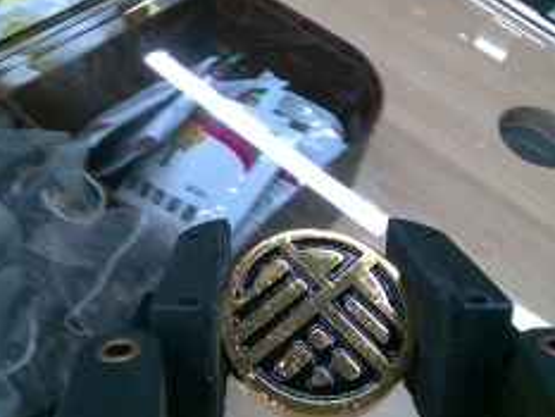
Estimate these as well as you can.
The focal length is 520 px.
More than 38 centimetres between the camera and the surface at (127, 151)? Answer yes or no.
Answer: no
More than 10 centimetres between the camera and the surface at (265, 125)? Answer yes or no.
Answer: yes
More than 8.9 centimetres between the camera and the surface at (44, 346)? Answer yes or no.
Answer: yes
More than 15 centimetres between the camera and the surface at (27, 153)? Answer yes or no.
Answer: yes
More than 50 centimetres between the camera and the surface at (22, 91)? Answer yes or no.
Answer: no
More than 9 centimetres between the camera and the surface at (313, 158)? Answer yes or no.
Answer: yes
